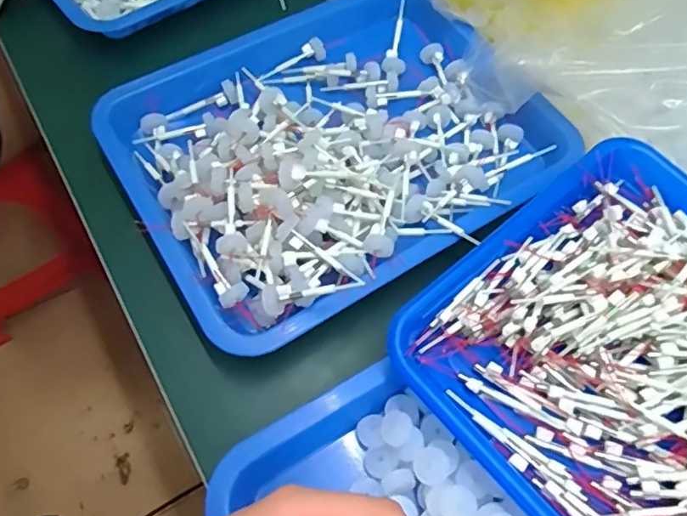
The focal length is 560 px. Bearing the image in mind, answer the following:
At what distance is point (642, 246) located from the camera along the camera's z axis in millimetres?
360

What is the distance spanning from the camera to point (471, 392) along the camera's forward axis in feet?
1.115

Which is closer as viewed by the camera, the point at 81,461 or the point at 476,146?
the point at 476,146

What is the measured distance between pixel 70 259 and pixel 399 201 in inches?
35.77

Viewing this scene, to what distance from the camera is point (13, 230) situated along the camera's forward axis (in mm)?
1351

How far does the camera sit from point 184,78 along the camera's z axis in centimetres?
48.5

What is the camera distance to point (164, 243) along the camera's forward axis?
0.405 metres

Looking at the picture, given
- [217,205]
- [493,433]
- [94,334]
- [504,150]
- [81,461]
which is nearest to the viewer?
[493,433]

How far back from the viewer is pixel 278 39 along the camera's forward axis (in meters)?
0.505

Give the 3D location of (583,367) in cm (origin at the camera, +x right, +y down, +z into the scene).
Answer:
(14.4, 6.6, 33.8)

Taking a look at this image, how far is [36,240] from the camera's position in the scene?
136.8cm

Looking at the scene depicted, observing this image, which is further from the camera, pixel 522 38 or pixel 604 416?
pixel 522 38

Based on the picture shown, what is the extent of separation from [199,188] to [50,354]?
95.6 centimetres

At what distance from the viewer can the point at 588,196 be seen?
15.28 inches

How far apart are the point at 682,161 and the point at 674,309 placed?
0.138 m

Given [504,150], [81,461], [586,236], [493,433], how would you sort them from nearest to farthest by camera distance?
[493,433], [586,236], [504,150], [81,461]

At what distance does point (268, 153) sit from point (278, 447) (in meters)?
0.212

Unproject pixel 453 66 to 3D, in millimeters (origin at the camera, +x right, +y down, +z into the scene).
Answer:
(97, -170, 495)

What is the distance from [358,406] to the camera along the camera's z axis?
1.193 feet

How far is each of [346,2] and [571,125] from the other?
229 mm

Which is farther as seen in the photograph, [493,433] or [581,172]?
[581,172]

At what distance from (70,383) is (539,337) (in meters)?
1.083

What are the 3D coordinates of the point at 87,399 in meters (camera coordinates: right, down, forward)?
(-0.509, 0.282, 1.141)
